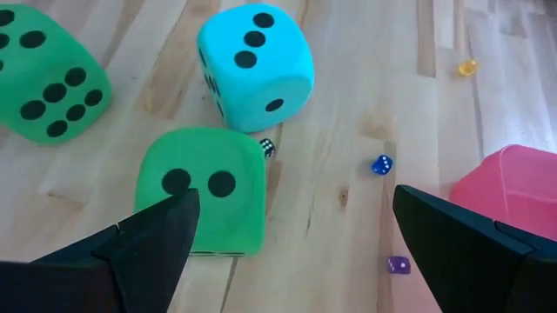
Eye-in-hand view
Is the surface at (x=211, y=209) in excess of 6.9 cm from the lens? Reply YES or NO.
=> YES
What depth does the camera see the surface at (x=218, y=43) at? Roughly is fine.
=> Looks like 21 cm.
For the surface at (x=150, y=212) and the surface at (x=238, y=62), whose distance to the camera is larger?
=> I think the surface at (x=238, y=62).
